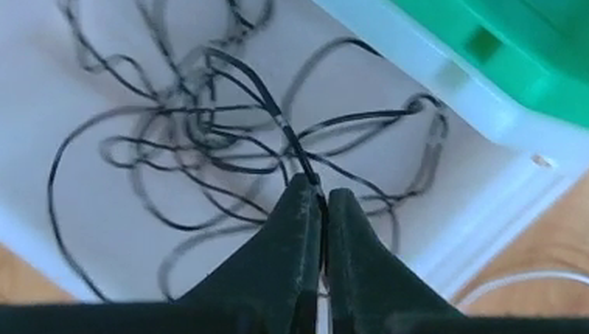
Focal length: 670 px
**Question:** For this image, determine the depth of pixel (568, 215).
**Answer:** Around 23.2 cm.

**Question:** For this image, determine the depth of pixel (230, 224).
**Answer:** Around 23.8 cm.

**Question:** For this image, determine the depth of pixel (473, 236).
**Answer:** Around 19.7 cm.

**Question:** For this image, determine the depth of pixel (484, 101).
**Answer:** Around 14.2 cm.

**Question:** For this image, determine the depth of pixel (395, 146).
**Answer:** Around 23.2 cm.

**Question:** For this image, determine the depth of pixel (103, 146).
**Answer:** Around 21.5 cm.

